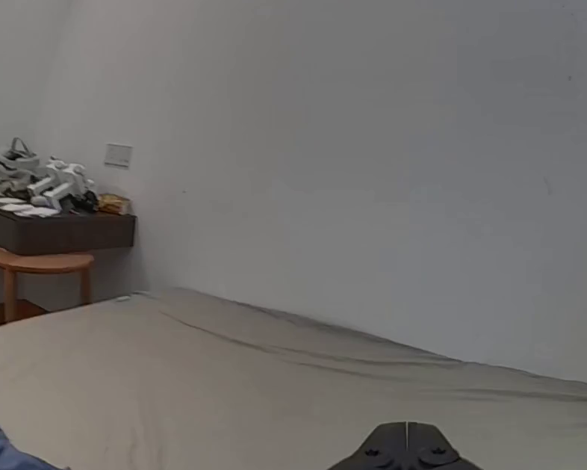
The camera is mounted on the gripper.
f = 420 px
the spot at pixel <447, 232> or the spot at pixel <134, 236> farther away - The spot at pixel <134, 236>.
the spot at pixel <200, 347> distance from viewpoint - 3.9 feet.
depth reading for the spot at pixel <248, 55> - 5.4 feet.
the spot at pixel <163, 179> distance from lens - 5.9 feet.
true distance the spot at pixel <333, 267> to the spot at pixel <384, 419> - 2.3 feet.
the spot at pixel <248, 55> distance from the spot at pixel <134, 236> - 3.0 feet.
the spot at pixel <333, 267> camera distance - 4.9 feet.
